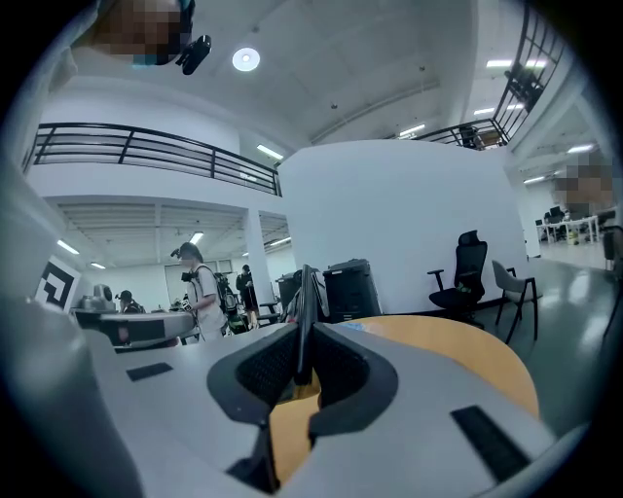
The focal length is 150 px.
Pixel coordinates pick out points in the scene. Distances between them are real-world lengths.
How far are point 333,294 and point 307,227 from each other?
1.445 m

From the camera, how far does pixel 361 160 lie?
2.104m

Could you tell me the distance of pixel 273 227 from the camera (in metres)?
4.266

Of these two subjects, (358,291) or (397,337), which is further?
(358,291)

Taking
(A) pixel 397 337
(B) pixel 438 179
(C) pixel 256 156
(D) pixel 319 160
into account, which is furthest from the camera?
(C) pixel 256 156

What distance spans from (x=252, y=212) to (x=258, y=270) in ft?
3.287

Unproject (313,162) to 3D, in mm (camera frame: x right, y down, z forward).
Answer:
(60, -1686, 2619)

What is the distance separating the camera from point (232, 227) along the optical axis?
332.1 cm

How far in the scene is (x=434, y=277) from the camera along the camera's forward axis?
159.8 centimetres

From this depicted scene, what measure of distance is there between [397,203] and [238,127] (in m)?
3.826

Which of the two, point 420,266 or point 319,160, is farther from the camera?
point 319,160

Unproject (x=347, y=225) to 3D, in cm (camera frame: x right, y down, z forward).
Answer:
(57.8, -38.6, 229.0)

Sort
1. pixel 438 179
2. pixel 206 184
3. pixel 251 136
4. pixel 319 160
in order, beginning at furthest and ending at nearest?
pixel 251 136
pixel 319 160
pixel 206 184
pixel 438 179

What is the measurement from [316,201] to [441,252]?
2.118 m

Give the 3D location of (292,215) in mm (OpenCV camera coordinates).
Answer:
(-373, -690, 2927)

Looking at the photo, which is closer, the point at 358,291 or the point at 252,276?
the point at 358,291

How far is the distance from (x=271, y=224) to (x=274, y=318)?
311.0cm

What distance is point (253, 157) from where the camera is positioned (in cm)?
432.8

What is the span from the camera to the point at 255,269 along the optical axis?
2268 mm

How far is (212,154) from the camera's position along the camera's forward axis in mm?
2054

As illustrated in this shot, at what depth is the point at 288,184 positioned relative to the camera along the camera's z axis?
2988 mm

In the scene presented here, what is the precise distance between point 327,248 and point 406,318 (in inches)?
74.33

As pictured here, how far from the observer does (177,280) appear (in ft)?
13.943
